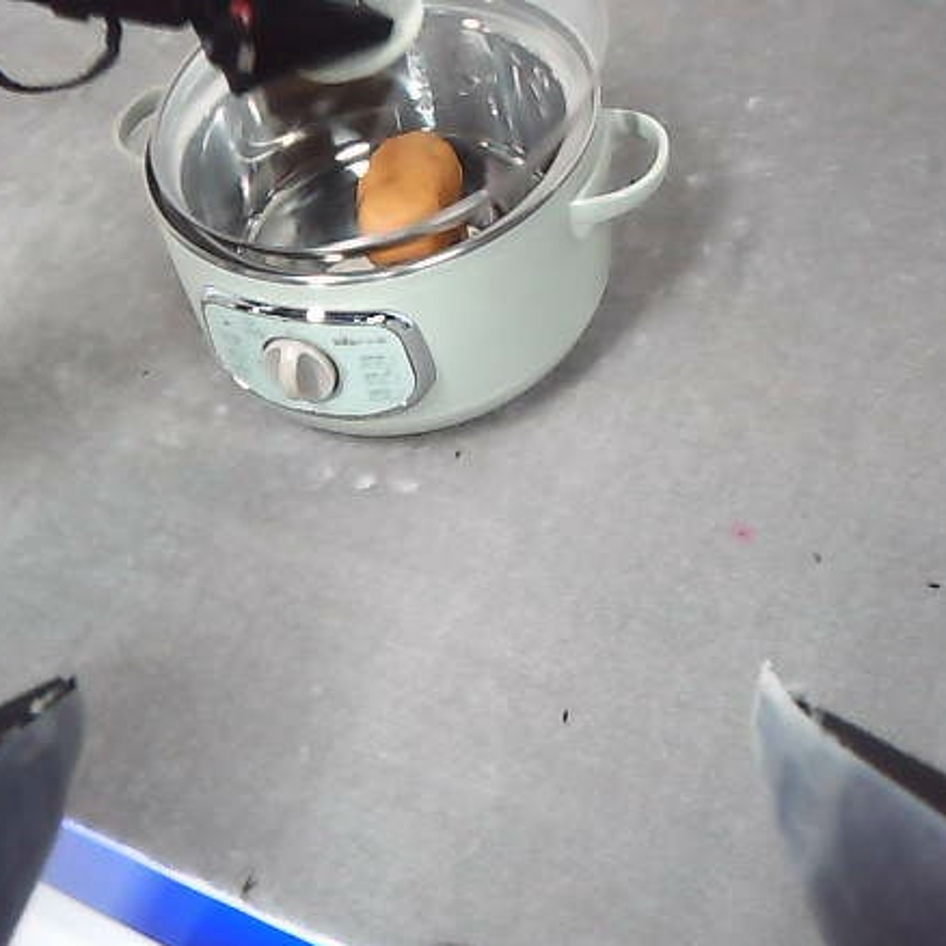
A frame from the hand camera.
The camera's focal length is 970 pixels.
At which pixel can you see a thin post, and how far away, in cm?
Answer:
The camera can't see the thin post from here.
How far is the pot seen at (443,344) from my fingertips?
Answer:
Distance is 36.1 cm.
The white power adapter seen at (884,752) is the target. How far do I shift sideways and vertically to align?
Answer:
I can't spot any white power adapter.
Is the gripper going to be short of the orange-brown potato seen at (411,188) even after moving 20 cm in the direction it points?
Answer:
yes
